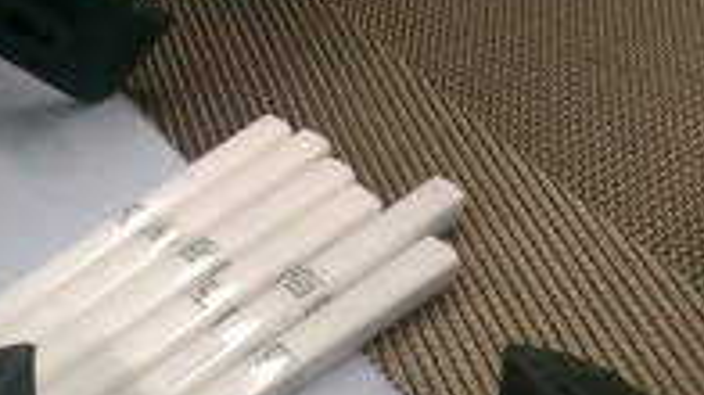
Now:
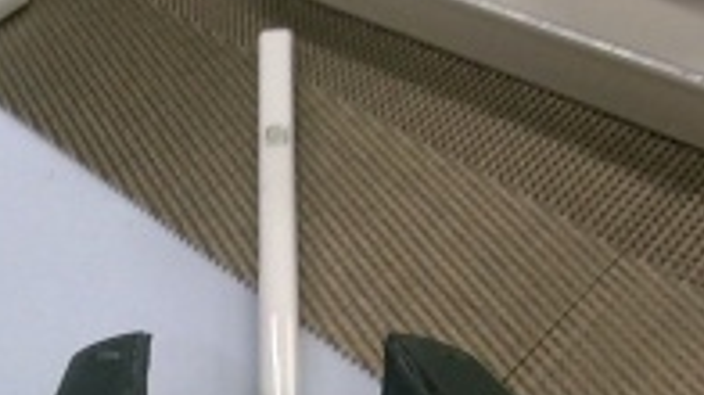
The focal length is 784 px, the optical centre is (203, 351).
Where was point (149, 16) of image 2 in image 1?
[658, 285]
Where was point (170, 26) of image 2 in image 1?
[699, 316]
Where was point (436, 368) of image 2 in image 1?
on the gripper
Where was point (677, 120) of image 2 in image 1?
out of view
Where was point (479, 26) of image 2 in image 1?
out of view
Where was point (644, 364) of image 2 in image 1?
out of view
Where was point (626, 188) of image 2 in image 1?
out of view
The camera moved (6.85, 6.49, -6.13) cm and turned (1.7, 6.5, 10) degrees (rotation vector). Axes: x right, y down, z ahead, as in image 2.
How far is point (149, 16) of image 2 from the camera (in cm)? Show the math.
In image 1: (658, 285)
Lens distortion: small
Without the rotation = (658, 285) rotated by (-1.7, -6.5, -10) degrees = (530, 245)
Shift in x = 530 - 149 = 381 px
Pixels from centre = 530 - 203 = 327 px
Depth = (focal length × move right - pixels from centre × move ahead) / shift = (784 × 6.85 - 327 × (-6.13)) / 381 = (5370.4 - (-2004.51)) / 381 = 7374.91 / 381 = 19.4 cm
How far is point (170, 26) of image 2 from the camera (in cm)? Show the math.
In image 1: (699, 316)
Lens distortion: small
Without the rotation = (699, 316) rotated by (-1.7, -6.5, -10) degrees = (571, 268)
Shift in x = 571 - 170 = 401 px
Pixels from centre = 571 - 203 = 368 px
Depth = (focal length × move right - pixels from centre × move ahead) / shift = (784 × 6.85 - 368 × (-6.13)) / 401 = (5370.4 - (-2255.84)) / 401 = 7626.24 / 401 = 19.0 cm
